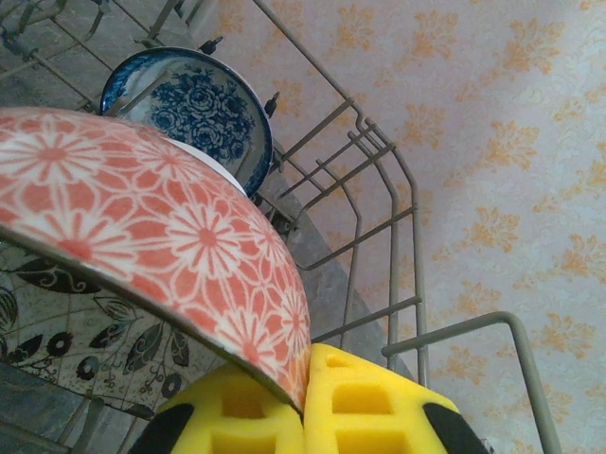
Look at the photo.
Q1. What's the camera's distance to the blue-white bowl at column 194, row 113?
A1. About 285 mm from the camera.

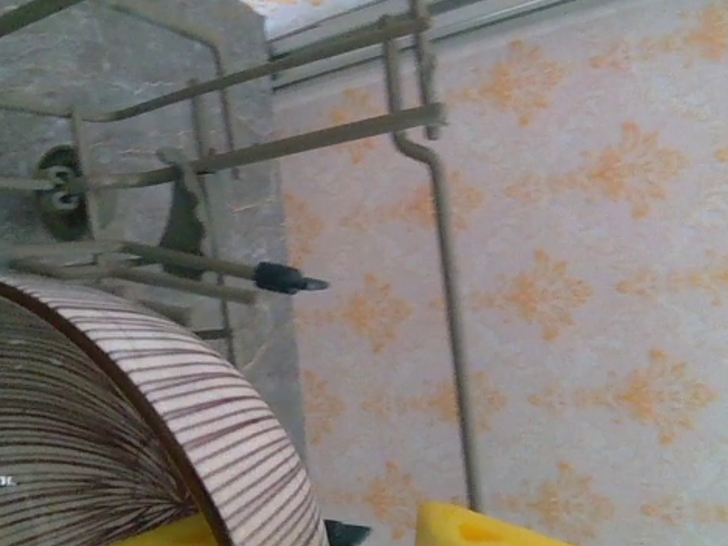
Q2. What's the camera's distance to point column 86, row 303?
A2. About 82 mm from the camera.

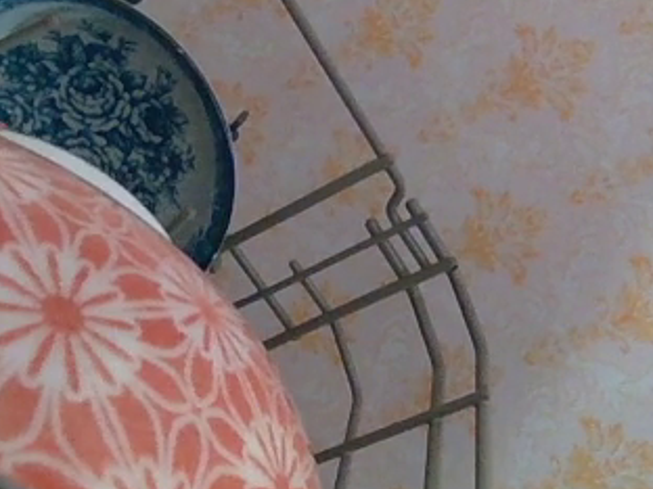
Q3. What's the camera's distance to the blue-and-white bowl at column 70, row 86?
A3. About 293 mm from the camera.

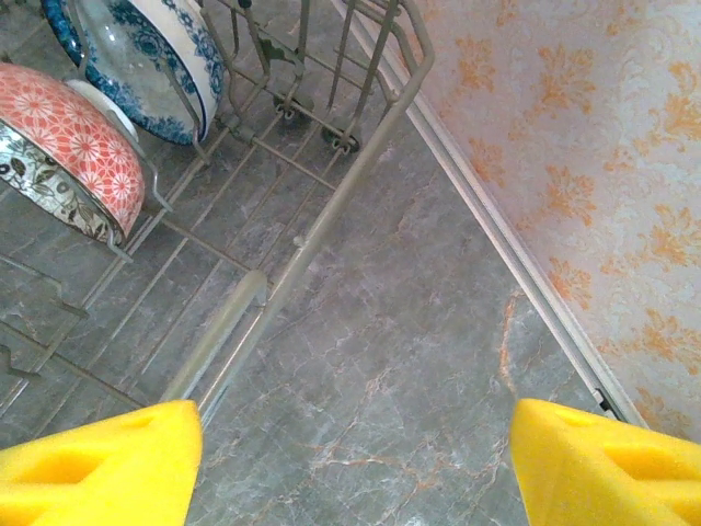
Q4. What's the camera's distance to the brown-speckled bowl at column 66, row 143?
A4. About 203 mm from the camera.

